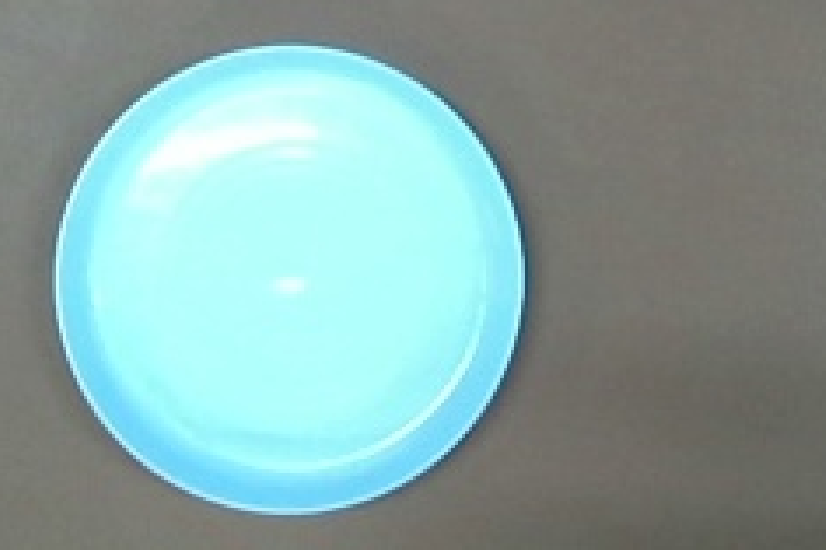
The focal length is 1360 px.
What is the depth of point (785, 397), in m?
0.556
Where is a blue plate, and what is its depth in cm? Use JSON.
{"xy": [285, 236], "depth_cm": 55.0}
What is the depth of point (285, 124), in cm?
55.0
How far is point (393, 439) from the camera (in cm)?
54.5
